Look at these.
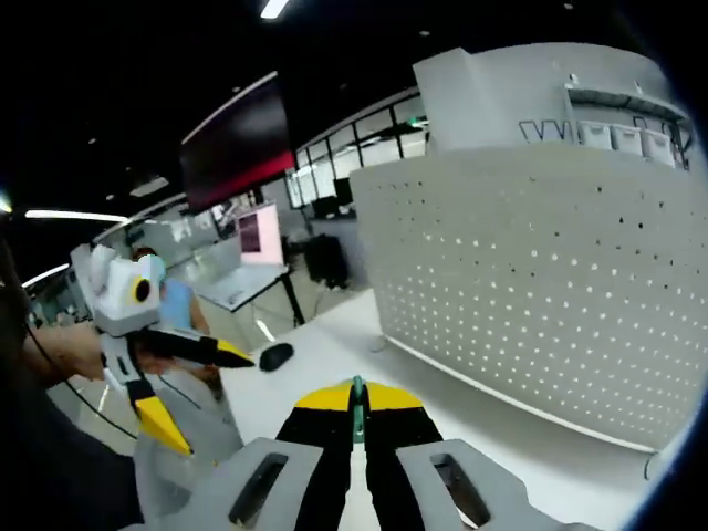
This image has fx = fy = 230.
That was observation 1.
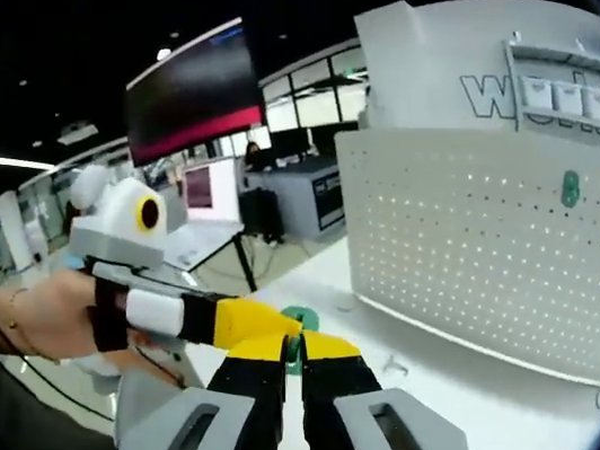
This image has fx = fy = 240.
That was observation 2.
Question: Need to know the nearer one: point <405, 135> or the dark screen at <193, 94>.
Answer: point <405, 135>

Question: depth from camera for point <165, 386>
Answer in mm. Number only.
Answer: 262

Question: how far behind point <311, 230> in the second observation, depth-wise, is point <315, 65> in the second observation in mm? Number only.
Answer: 1000

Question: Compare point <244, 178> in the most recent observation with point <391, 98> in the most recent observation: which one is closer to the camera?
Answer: point <391, 98> in the most recent observation

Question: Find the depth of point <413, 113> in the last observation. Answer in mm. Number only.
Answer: 2203

